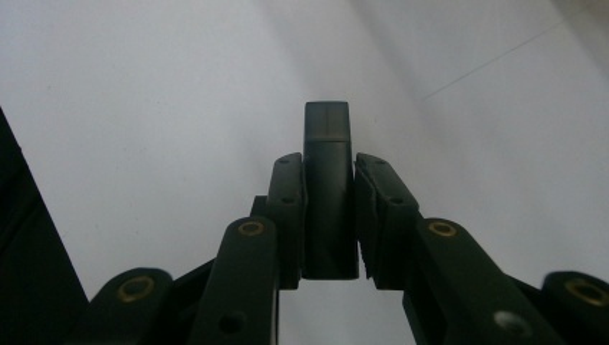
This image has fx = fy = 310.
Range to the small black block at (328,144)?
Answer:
Approximately 9.1 centimetres.
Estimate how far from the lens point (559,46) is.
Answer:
Approximately 17.9 centimetres.
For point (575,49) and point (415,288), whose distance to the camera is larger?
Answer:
Point (575,49).
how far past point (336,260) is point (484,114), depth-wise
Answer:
Approximately 8.7 centimetres.
